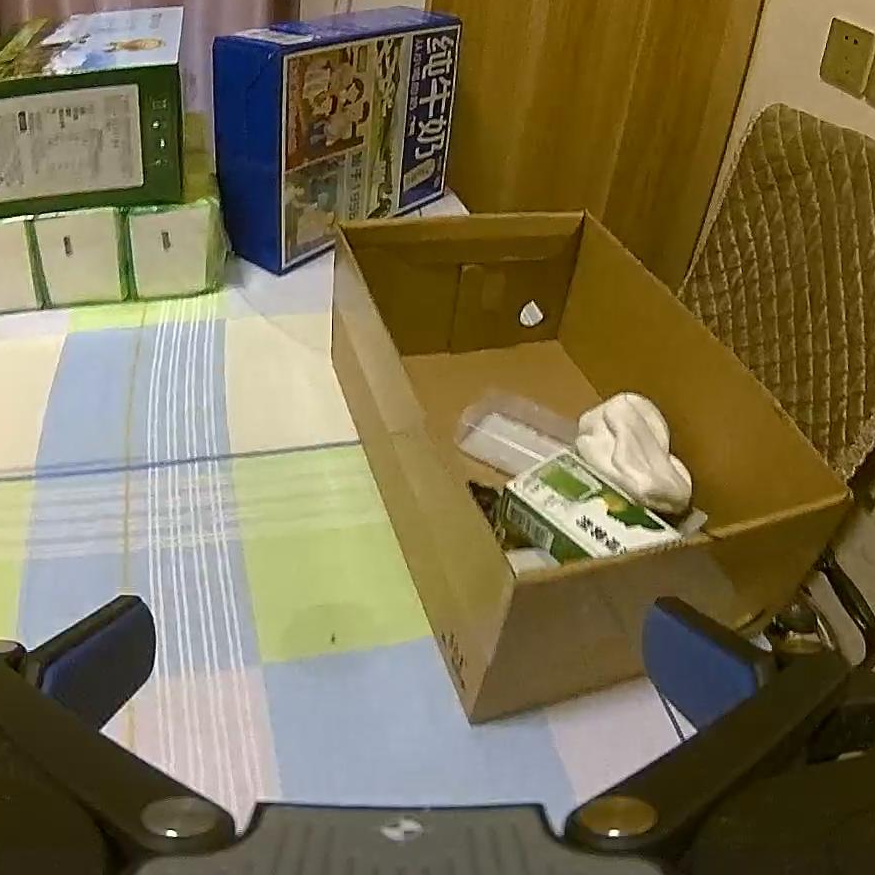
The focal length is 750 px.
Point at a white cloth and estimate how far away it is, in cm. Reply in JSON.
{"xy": [622, 439], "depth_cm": 45.6}
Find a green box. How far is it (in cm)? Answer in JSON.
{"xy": [67, 118], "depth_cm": 54.4}
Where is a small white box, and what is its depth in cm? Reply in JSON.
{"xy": [78, 245], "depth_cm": 61.9}
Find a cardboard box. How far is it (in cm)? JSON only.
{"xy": [333, 114], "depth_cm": 66.6}
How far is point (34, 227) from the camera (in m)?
0.594
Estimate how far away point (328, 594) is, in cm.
44.8
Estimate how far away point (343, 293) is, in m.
0.512
